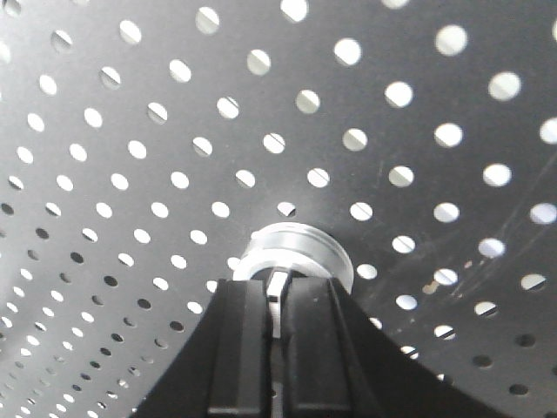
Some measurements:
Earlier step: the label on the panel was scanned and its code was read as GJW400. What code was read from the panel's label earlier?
The code was GJW400.
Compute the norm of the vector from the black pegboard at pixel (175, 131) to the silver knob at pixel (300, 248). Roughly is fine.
6 cm
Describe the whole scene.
A dark panel covered in rows of round holes fills the view, with light showing through many of them. A shiny, round, silver-colored piece is near the middle. Dark gripper fingers reach in from the bottom edge, in front of it.
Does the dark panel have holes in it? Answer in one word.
Yes
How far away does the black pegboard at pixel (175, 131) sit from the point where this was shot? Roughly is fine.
14 cm
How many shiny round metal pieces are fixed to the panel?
There is one shiny round metal piece.
